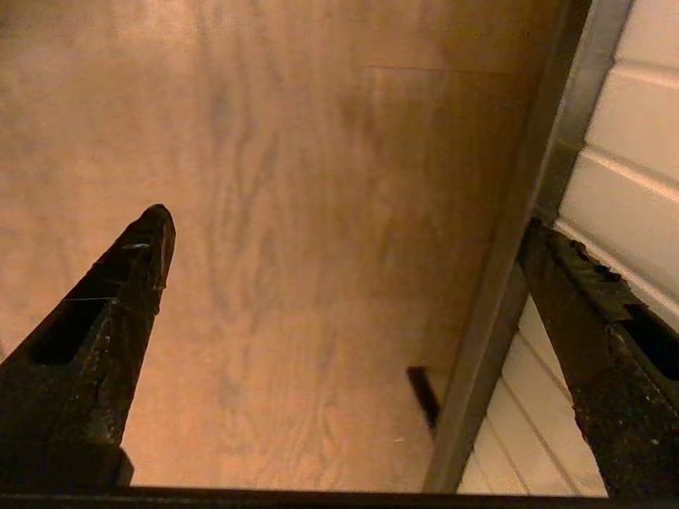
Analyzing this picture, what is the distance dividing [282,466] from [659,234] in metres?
0.499

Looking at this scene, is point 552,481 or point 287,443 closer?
point 552,481

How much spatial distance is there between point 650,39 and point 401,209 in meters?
0.232

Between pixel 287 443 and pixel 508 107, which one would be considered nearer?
pixel 508 107

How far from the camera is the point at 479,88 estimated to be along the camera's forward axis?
38.5 centimetres

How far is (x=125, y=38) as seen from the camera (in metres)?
0.318

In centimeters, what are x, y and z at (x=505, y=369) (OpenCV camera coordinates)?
(12.1, 8.4, 34.1)

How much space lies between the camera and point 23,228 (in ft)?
1.212

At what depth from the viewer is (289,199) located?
400 millimetres

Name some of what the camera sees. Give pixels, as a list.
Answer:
- dark strip [509,297]

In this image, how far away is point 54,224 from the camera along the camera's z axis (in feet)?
1.222

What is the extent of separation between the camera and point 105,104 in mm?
336

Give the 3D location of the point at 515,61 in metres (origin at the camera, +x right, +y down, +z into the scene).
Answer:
(0.142, -0.157, 0.380)

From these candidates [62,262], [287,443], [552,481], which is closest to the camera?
[552,481]

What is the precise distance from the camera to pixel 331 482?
596mm

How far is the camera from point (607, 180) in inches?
9.54

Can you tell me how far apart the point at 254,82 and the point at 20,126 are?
0.183 m

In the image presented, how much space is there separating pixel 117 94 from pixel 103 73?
16 mm
